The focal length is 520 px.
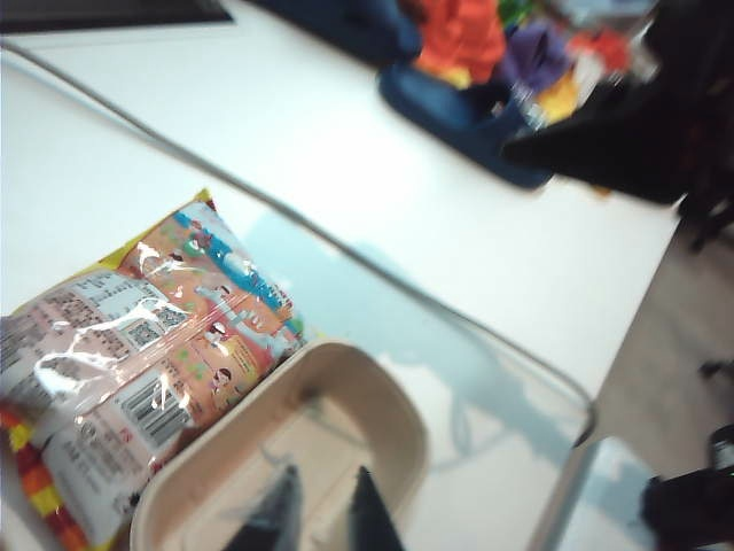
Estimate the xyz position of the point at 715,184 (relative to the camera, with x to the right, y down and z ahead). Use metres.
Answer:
(0.165, -0.045, 0.256)

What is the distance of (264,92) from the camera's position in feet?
1.779

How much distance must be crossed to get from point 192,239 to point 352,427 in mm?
174

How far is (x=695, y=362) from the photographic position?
7.205 ft

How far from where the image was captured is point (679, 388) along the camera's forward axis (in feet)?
6.614

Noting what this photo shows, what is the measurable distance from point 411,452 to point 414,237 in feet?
0.827

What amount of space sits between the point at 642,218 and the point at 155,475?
0.888m

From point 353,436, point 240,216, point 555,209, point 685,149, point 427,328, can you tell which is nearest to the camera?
point 685,149

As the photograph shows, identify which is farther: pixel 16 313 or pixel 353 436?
pixel 353 436

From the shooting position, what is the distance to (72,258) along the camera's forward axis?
13.43 inches

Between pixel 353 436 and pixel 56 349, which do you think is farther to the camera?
pixel 353 436

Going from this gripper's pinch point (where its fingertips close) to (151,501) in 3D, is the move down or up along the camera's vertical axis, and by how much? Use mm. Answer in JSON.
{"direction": "down", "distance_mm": 67}

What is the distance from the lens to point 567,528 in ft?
1.452

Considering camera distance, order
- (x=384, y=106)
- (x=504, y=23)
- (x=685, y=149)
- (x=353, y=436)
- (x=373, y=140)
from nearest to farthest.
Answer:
1. (x=685, y=149)
2. (x=353, y=436)
3. (x=373, y=140)
4. (x=384, y=106)
5. (x=504, y=23)

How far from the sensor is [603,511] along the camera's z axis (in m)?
0.476

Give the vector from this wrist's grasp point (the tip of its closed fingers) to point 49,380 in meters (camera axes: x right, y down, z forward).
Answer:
(-0.144, 0.011, 0.150)

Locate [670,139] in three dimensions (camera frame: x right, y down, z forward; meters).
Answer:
(0.144, -0.067, 0.257)

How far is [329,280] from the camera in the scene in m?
0.449

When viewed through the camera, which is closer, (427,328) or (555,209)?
(427,328)

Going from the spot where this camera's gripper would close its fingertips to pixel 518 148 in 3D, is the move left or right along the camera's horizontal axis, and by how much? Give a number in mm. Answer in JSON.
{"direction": "right", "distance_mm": 82}

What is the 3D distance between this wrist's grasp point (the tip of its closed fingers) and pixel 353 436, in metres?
0.291

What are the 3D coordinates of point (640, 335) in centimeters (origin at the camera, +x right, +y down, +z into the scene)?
(104.9, 23.4, 208.2)

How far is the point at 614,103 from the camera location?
0.899 feet

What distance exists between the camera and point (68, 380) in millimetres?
248

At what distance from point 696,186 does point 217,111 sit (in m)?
0.399

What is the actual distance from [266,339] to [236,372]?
0.094 feet

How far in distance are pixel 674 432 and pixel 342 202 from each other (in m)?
1.820
